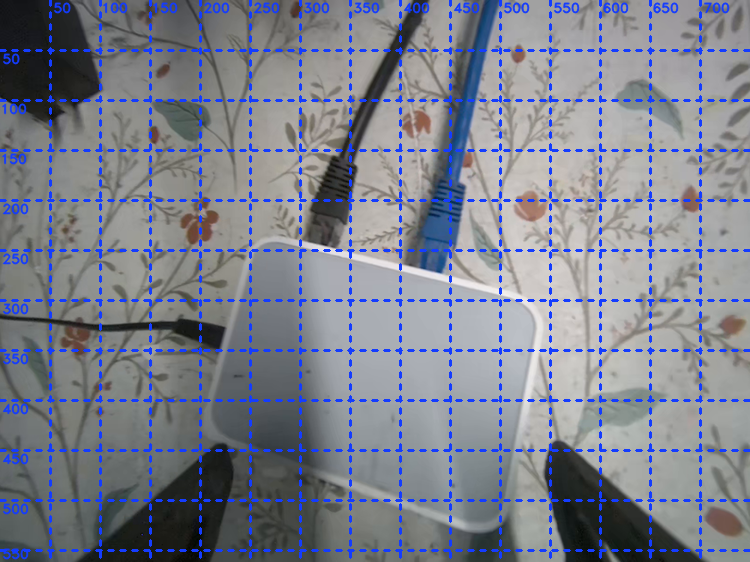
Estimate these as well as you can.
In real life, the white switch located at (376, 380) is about 10.3 cm long.
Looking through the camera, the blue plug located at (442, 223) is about 11.2 cm away.
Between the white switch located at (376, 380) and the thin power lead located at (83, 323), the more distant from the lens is the thin power lead.
